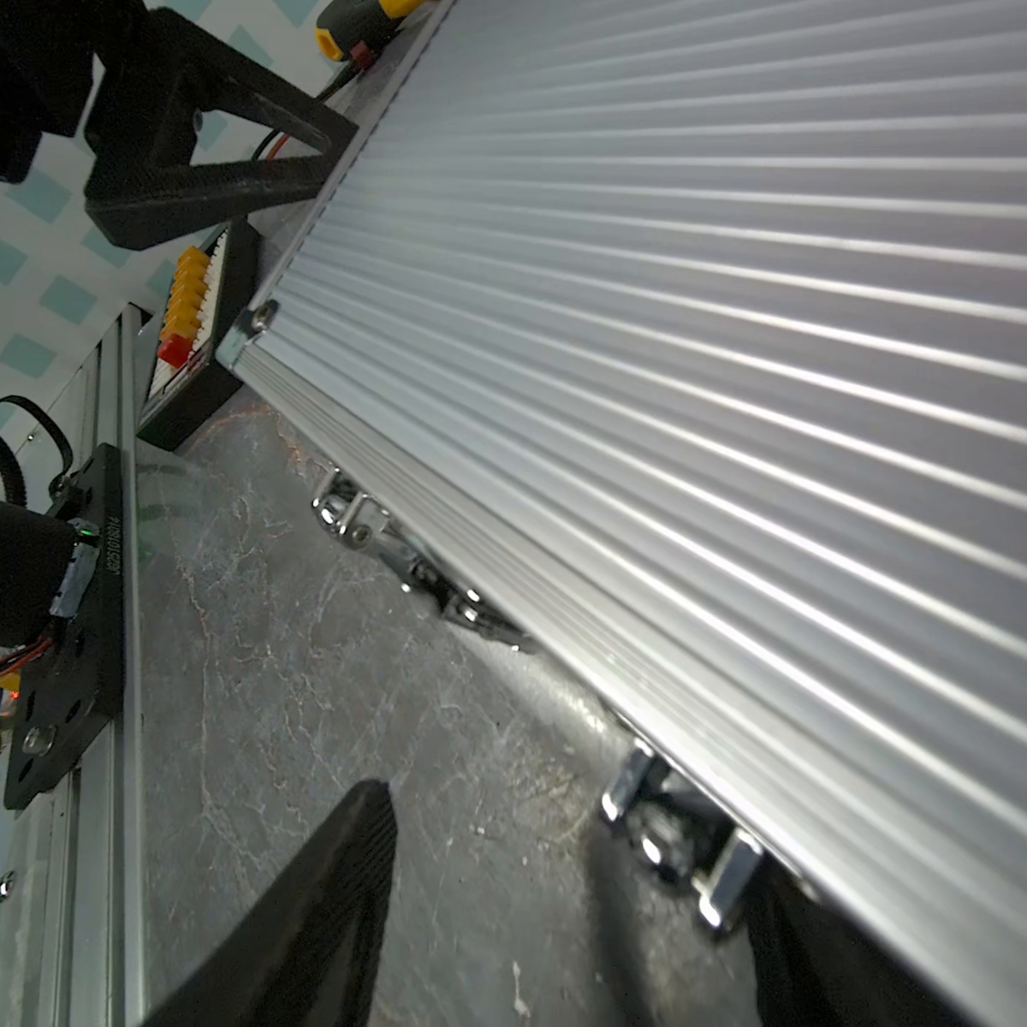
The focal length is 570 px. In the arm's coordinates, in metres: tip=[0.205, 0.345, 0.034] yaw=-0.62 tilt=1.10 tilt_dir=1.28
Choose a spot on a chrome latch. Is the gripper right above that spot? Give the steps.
Chrome latch: pixel (680, 845)
Going straight down, the gripper lands at: (621, 832)
Gap right in the image: about 0.012 m
Gap up in the image: about -0.003 m
Image right, in the arm's axes = (cos(yaw), sin(yaw)) = (cos(-0.62), sin(-0.62)) = (0.814, -0.581)
Image up, in the arm's axes = (-sin(yaw), cos(yaw)) = (0.581, 0.814)
Move = gap right * image right + gap up * image up = 0.012 * (0.814, -0.581) + (-0.003) * (0.581, 0.814) = (0.008, -0.009) m
Target = tip + move = (0.205, 0.345) + (0.008, -0.009) = (0.213, 0.336) m
Distance to move = sqrt(0.008^2 + (-0.009)^2) = 0.012 m
Lined up (within 0.02 m)? 0.012 < 0.02, so yes
